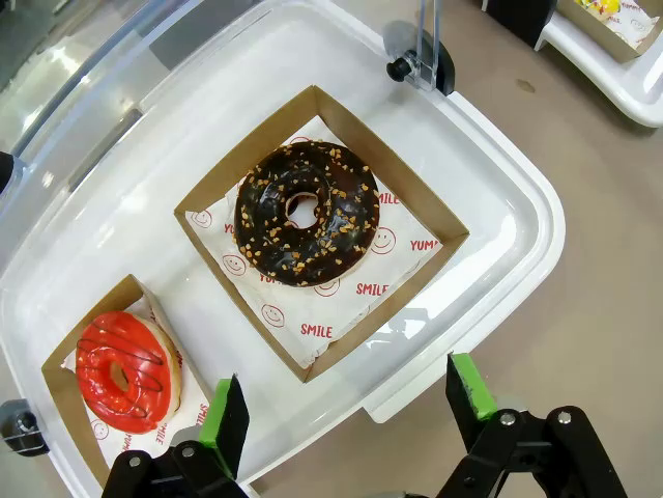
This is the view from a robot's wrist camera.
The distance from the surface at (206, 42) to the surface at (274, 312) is 213 mm.
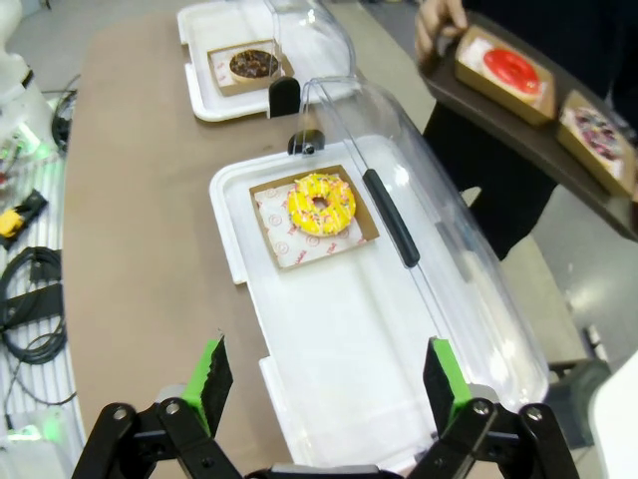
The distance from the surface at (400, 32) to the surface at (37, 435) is 2887 mm.
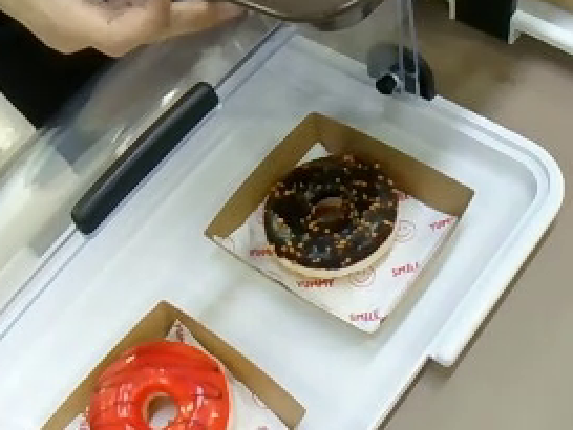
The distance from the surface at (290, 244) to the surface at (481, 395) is 161 mm.
